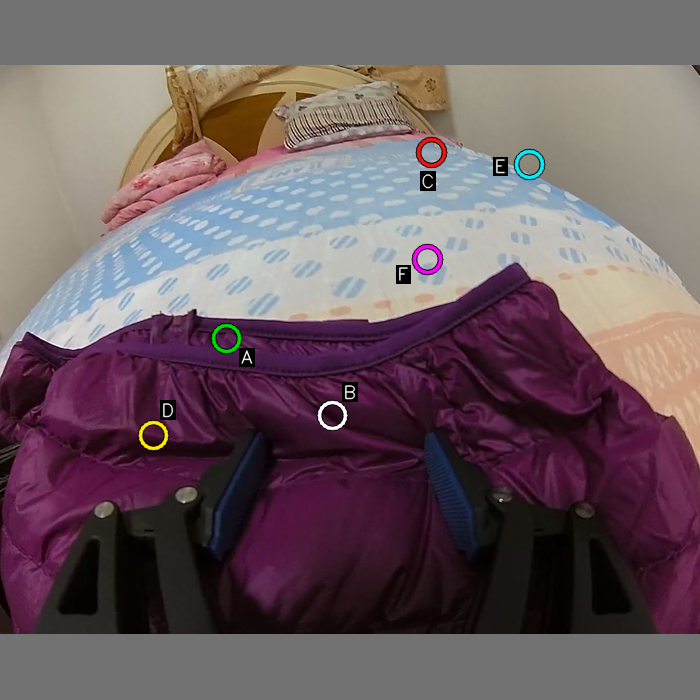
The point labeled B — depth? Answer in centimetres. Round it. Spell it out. Twelve centimetres.
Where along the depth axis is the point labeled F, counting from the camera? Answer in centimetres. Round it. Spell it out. Twenty-five centimetres.
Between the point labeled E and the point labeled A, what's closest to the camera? The point labeled A.
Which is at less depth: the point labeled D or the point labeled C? The point labeled D.
